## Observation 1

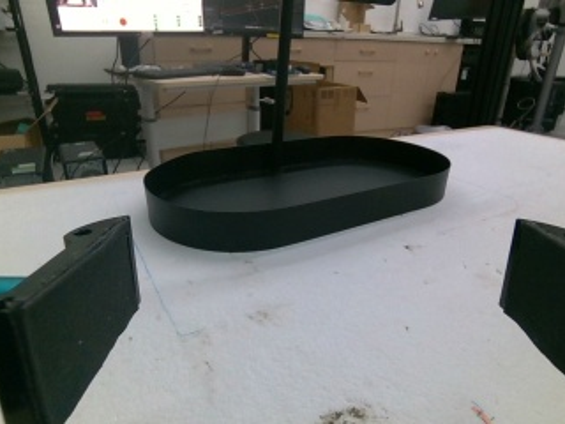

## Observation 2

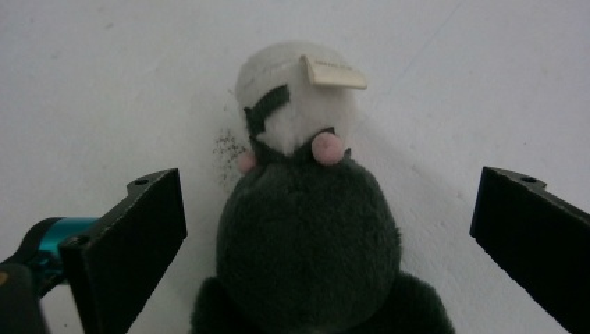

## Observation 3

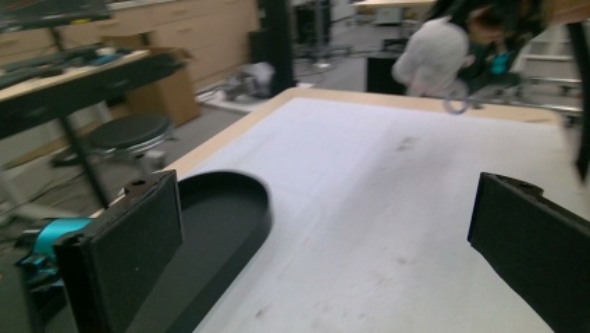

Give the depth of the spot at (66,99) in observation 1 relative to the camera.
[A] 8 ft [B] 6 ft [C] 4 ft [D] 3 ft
A
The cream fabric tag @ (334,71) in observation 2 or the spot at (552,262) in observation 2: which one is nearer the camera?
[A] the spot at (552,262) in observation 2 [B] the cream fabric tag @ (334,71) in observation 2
A
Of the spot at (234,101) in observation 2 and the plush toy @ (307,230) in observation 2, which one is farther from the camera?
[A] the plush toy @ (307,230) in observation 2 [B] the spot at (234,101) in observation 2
B
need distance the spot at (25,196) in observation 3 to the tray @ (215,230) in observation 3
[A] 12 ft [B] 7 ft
B
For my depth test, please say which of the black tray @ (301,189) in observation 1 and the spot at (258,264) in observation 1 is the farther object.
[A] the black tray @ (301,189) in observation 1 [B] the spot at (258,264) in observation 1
A
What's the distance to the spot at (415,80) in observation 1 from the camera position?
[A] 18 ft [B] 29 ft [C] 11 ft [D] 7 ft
C
